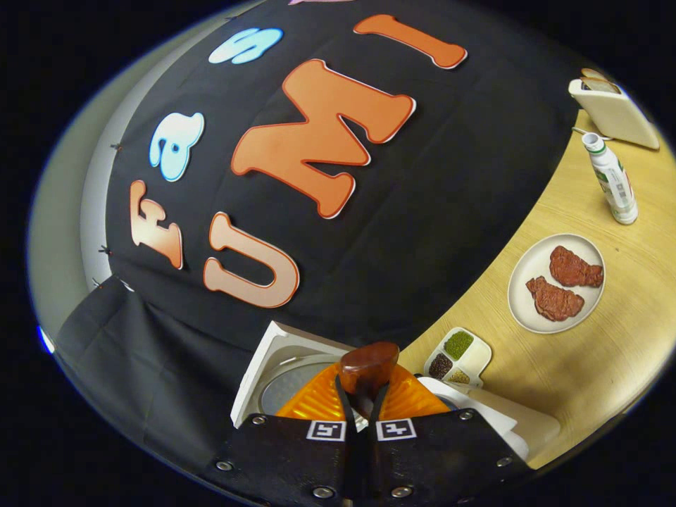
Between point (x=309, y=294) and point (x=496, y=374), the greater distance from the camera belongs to point (x=309, y=294).
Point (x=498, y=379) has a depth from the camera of 28.2cm.
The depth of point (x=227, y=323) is 77.1cm.
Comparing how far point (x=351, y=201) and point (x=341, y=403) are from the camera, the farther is point (x=351, y=201).
